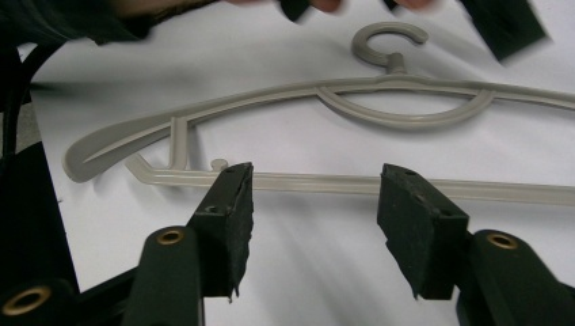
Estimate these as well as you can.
Which is further into the scene, the surface at column 65, row 163 or the surface at column 183, row 56? Answer in JSON.

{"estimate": "surface at column 183, row 56"}

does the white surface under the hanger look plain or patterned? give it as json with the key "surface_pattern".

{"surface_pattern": "plain"}

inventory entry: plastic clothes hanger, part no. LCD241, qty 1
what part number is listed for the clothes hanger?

LCD241

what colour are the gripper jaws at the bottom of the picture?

black

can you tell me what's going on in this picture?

a grey plastic clothes hanger lies on a white surface, with black gripper jaws in front of it and a blurry hand near the top.

I'm trying to figure out if the surface at column 212, row 300 or the hook @ column 360, row 44 is closer to the camera. Which? Answer in JSON.

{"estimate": "surface at column 212, row 300"}

